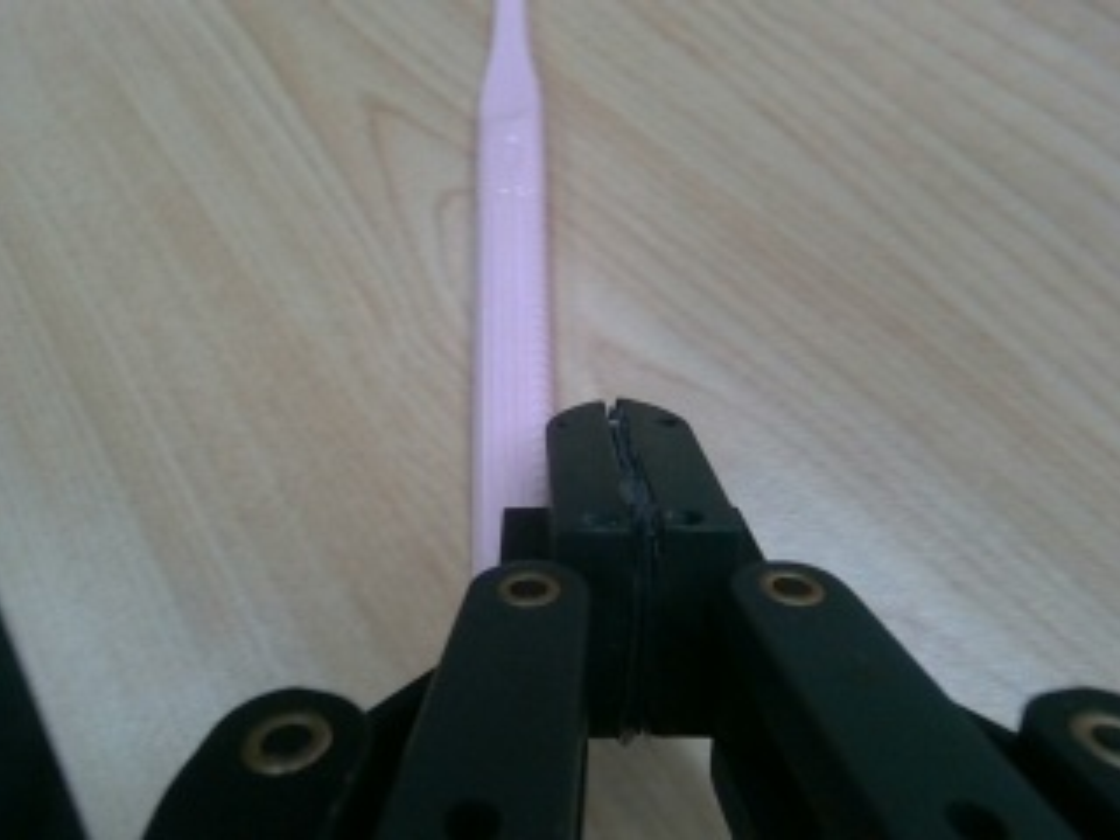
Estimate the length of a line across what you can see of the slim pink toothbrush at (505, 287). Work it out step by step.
True size ~ 1.2 cm
Edges: (477, 287), (547, 287)
Size in pixels = 547 - 477 = 70 px
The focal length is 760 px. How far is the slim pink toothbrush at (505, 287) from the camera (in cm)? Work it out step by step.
Distance from the camera = focal length * true size / size in pixels = 760 * 1.2 / 70 = 13.0 cm
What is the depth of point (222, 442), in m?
0.128
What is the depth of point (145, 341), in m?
0.137
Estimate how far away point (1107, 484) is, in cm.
11.2
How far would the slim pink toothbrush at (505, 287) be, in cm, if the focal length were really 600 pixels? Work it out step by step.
Distance from the camera = focal length * true size / size in pixels = 600 * 1.2 / 70 = 10.3 cm
